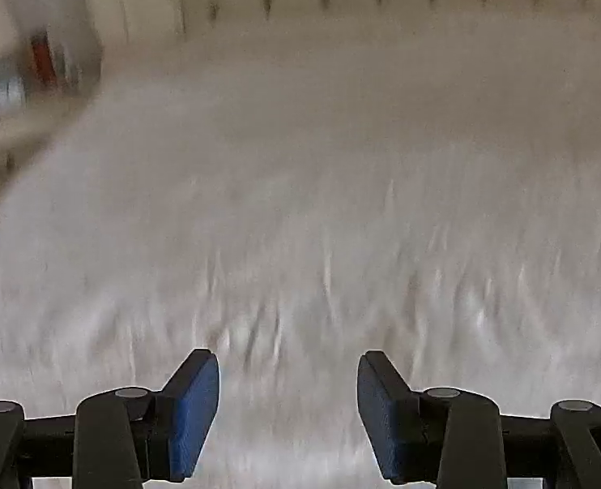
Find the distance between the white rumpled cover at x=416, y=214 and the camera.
89.6 cm.

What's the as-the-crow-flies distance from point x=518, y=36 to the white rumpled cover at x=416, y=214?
84.0 cm.

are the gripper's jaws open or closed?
the jaws are open, with a gap between them.

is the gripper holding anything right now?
no, there's nothing between its jaws.

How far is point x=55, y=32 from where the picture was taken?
194.6 cm.

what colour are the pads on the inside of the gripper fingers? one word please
blue

